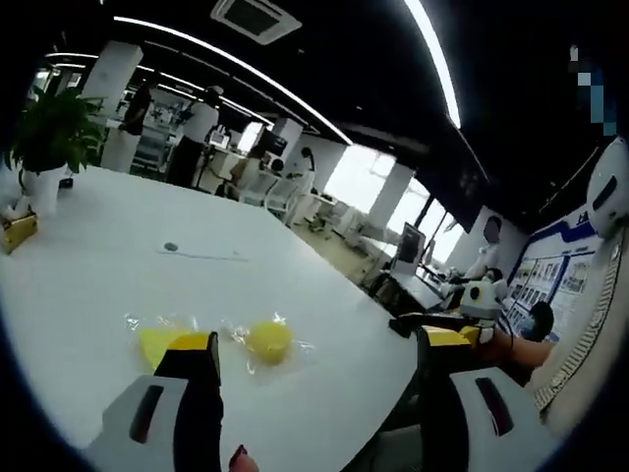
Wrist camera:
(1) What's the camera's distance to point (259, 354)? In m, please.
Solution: 0.318
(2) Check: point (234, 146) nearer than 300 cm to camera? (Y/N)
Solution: N
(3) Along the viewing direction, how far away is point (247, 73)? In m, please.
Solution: 3.695
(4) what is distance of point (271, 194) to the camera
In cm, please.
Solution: 302.3
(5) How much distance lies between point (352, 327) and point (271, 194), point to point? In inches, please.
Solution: 107.9
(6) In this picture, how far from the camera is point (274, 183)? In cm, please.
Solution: 265.7
